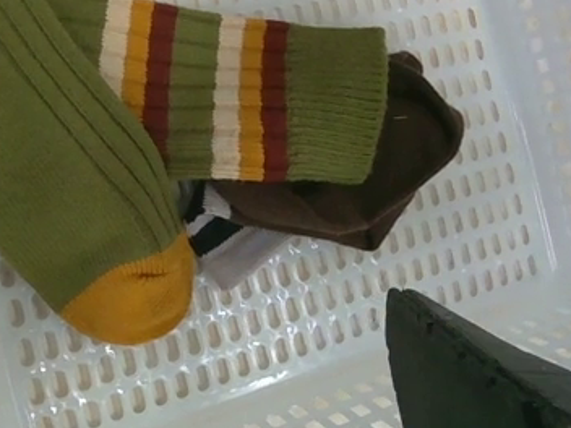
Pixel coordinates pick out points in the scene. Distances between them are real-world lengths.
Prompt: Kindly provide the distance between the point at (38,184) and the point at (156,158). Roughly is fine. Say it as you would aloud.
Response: Five centimetres.

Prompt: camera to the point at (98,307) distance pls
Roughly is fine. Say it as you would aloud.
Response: Twenty-five centimetres.

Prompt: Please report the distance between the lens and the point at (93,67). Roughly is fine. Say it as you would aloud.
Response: Twenty-five centimetres.

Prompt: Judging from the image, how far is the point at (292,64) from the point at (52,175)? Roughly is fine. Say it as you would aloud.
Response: Eleven centimetres.

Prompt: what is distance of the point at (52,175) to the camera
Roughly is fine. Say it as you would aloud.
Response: Twenty-three centimetres.

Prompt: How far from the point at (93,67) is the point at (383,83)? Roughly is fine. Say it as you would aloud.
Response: Eleven centimetres.

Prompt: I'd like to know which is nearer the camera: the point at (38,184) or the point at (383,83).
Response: The point at (38,184).

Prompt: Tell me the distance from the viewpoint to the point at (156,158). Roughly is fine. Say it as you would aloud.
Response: Twenty-six centimetres.

